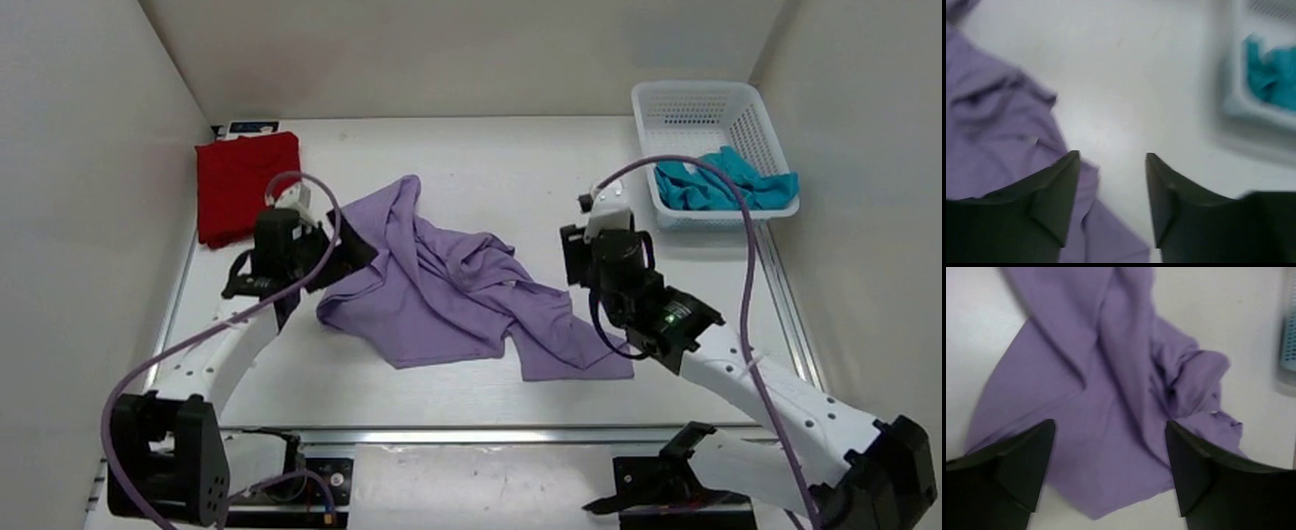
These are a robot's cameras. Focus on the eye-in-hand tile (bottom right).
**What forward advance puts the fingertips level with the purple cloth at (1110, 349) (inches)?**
I'd say 4.8 inches.

